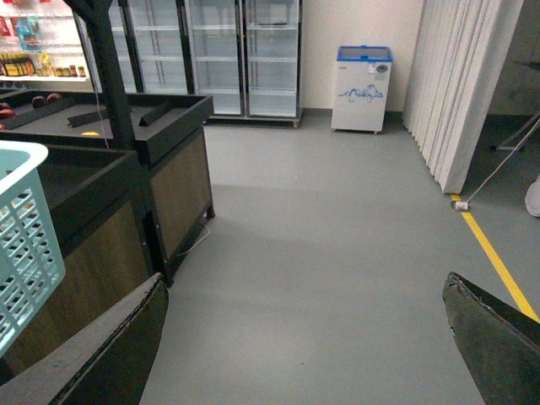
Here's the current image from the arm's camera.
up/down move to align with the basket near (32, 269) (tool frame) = Down by 16.8 centimetres.
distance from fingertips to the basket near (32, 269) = 37.1 centimetres.
